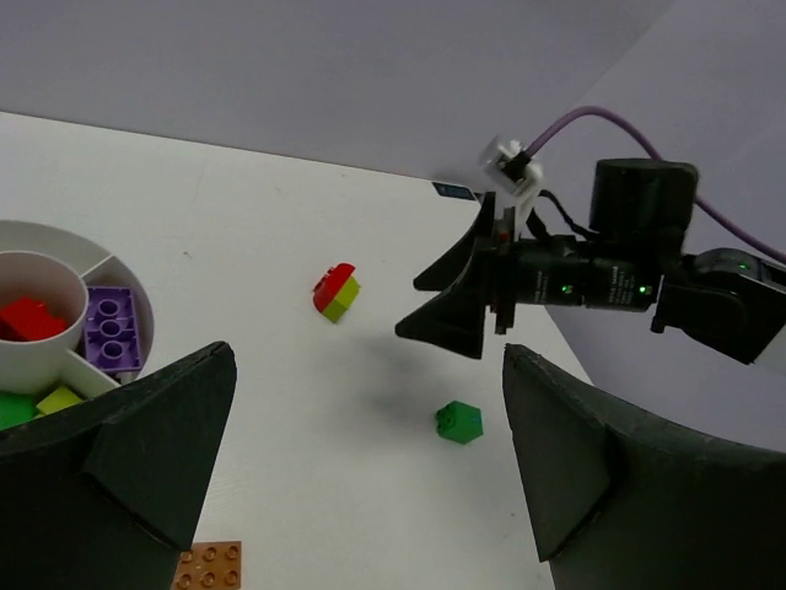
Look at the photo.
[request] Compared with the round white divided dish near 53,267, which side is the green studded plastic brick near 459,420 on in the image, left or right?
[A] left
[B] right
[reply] [B]
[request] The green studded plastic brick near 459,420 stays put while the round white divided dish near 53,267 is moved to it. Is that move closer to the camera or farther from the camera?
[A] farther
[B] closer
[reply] [A]
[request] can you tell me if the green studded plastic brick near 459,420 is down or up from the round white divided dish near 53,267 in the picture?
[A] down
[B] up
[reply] [A]
